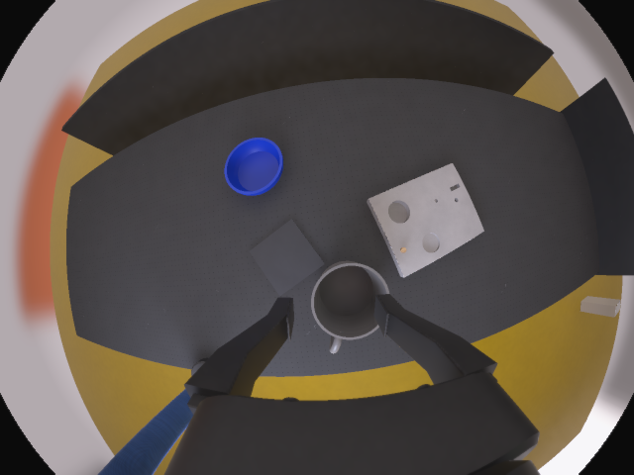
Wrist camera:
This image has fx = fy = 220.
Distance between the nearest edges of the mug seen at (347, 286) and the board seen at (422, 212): 4.2 centimeters
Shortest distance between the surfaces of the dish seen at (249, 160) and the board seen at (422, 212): 13.9 centimeters
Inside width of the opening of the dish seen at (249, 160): 9.1 centimeters
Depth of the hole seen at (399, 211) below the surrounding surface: 1.5 centimeters
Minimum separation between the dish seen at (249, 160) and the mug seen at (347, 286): 14.9 centimeters
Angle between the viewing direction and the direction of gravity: 7°
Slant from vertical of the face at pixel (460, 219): 90°
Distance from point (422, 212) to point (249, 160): 30.0 centimeters
